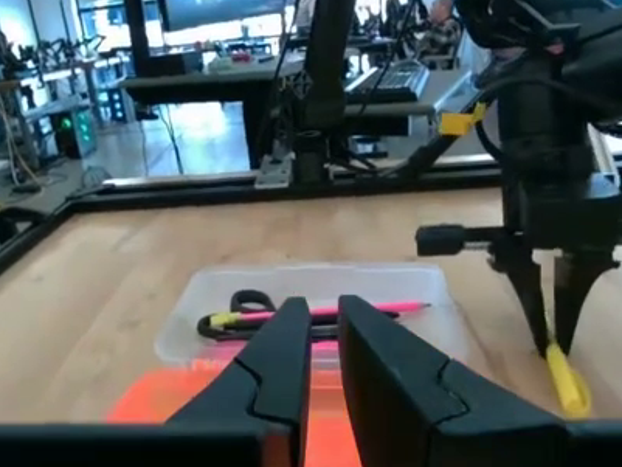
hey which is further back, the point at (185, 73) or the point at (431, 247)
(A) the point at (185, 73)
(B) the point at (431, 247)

A

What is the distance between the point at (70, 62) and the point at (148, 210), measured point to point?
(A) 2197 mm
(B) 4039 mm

B

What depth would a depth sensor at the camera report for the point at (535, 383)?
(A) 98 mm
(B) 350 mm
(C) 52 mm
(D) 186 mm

B

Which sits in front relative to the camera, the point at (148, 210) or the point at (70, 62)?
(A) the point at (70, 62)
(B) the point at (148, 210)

B

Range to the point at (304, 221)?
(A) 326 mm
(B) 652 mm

B

